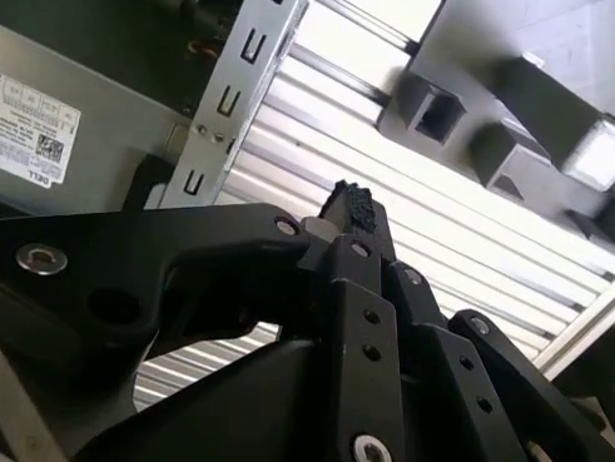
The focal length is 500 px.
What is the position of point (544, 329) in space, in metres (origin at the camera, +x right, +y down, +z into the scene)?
(0.226, 0.094, 0.457)

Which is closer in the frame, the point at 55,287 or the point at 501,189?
the point at 55,287

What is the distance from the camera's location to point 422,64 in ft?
1.083

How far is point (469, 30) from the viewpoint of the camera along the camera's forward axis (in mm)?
316

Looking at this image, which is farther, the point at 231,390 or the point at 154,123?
the point at 154,123

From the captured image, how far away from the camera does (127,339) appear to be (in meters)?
0.067

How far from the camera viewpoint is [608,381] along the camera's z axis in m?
1.544

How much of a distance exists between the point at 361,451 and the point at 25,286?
4.9cm

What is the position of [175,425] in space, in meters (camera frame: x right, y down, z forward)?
(-0.016, 0.024, 0.063)

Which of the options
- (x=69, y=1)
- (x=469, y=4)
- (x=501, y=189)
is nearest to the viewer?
(x=69, y=1)

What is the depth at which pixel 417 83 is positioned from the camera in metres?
0.332

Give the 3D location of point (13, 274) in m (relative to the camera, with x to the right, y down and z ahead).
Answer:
(-0.039, 0.006, 0.068)

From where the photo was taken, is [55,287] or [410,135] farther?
[410,135]

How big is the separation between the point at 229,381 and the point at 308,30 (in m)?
0.299

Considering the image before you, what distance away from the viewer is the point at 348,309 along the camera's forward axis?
8.9cm

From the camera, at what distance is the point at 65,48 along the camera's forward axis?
0.657 feet

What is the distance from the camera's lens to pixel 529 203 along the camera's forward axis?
1.240ft

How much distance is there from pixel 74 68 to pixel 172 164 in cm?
5.1

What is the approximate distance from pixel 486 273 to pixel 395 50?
207 mm

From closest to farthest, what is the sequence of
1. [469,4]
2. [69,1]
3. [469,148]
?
[69,1] < [469,4] < [469,148]

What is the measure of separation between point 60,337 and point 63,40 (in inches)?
7.00

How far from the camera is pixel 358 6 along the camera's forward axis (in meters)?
0.318
